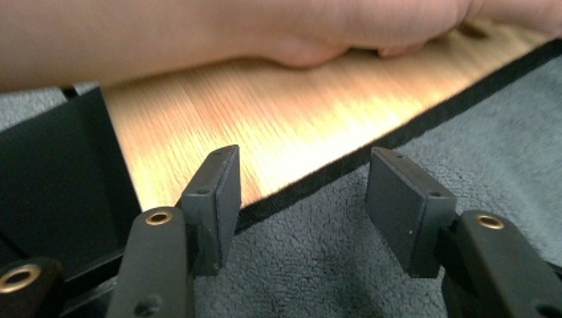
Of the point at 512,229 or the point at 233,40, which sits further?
the point at 233,40

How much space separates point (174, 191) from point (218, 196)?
46 millimetres

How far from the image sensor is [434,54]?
154 mm

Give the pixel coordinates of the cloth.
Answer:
(318, 265)

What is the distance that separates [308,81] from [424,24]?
0.055m

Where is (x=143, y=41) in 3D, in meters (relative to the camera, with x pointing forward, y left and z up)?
(0.104, 0.049, 0.042)

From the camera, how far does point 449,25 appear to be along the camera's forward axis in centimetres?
12.5

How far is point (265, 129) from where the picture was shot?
0.129m

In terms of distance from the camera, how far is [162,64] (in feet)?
0.381

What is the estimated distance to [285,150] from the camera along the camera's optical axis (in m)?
0.125

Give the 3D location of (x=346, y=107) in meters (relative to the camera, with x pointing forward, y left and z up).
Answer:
(0.137, -0.031, 0.024)

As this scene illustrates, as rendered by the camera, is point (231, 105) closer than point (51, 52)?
No

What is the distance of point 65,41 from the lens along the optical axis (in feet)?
0.308

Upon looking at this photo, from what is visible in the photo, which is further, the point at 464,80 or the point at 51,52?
the point at 464,80

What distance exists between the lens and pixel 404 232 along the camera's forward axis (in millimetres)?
78

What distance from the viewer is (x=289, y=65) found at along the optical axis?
141 millimetres

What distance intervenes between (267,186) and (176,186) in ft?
0.126

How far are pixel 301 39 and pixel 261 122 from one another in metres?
0.040
